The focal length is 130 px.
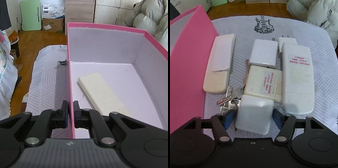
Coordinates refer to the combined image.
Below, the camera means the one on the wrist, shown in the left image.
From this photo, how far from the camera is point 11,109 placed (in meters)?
0.97

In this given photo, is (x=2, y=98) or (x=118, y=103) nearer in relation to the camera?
(x=118, y=103)

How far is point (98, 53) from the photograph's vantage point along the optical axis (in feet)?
1.07

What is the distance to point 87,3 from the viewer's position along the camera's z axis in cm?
162.4

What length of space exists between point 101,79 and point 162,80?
0.456 feet

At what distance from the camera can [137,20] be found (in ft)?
3.19

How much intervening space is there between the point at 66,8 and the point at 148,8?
126.3cm

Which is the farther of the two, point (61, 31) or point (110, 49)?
point (61, 31)

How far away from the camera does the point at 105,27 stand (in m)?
0.28

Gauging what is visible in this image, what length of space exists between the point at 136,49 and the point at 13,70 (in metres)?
1.02

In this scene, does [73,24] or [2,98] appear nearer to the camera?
[73,24]

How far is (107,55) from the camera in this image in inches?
12.95

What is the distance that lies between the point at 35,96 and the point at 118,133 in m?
0.20

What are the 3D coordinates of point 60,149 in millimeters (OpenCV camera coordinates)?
(-11, 32, 56)

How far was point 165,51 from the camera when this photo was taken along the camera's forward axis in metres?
0.23

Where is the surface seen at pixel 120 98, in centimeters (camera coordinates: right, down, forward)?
(7.9, 3.2, 27.0)

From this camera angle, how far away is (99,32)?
28.3cm

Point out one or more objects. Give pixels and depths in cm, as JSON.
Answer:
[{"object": "grey-green puffer jacket", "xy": [159, 19], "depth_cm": 78.6}, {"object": "patterned cloth", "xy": [47, 84], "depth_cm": 26.7}, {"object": "cream remote control", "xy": [102, 93], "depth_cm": 24.9}]
